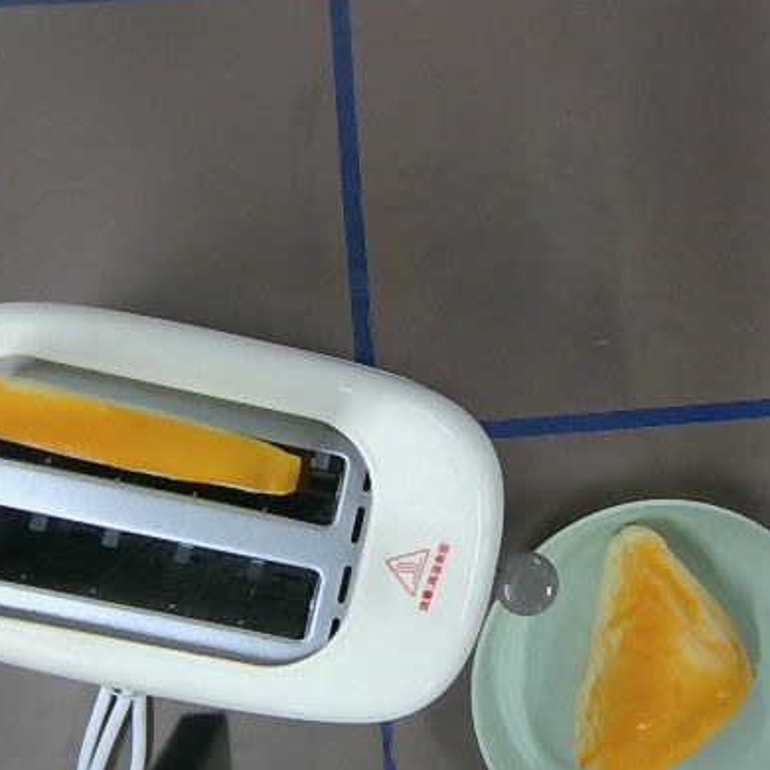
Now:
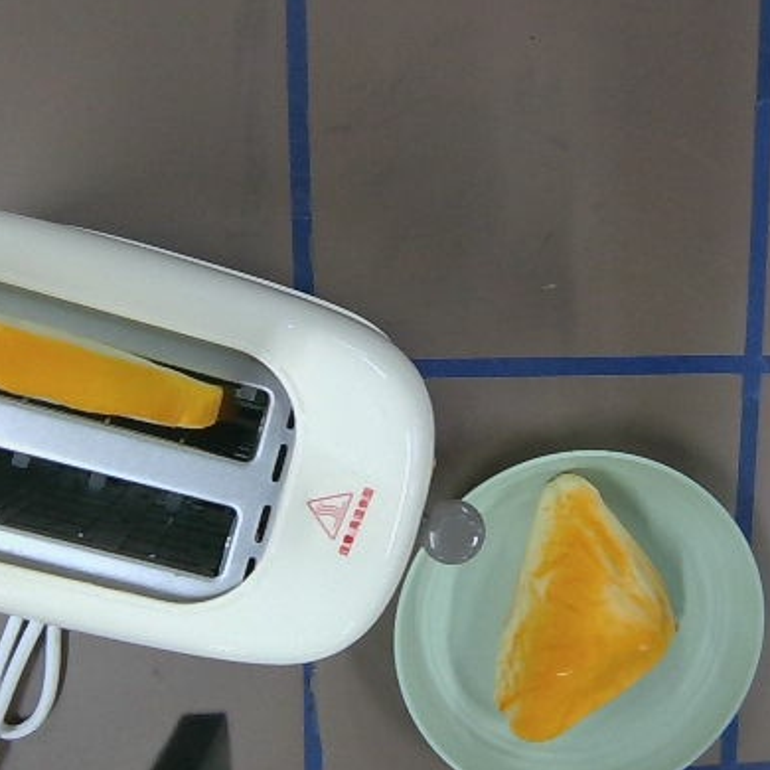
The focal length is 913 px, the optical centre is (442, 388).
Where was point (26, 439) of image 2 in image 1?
[120, 516]
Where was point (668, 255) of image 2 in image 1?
[714, 305]
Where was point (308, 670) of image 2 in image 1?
[388, 736]
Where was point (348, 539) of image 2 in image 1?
[427, 595]
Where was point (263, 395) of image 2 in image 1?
[338, 462]
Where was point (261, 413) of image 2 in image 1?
[336, 480]
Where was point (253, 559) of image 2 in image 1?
[337, 619]
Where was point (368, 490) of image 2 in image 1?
[443, 546]
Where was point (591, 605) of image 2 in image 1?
[666, 655]
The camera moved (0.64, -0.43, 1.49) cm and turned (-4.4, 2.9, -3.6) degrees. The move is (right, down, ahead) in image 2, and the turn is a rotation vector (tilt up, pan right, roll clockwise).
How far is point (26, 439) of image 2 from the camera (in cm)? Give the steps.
Same point in image 1: (120, 516)
Lens distortion: small
Corrected for the turn = (120, 516) rotated by (4.4, -2.9, 3.6) degrees = (64, 425)
Shift in x = 64 - 26 = 38 px
Pixels from centre = 64 - 442 = -378 px
Depth = (focal length * move right - pixels from centre * move ahead) / shift = (913 * 0.64 - (-378) * 1.49) / 38 = (584.32 - (-563.22)) / 38 = 1147.54 / 38 = 30.2 cm
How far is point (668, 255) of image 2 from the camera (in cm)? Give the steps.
Same point in image 1: (714, 305)
Lens distortion: small
Corrected for the turn = (714, 305) rotated by (4.4, -2.9, 3.6) degrees = (673, 251)
Shift in x = 673 - 668 = 5 px, too small to triangulate
Estimated depth ~ 48.0 cm
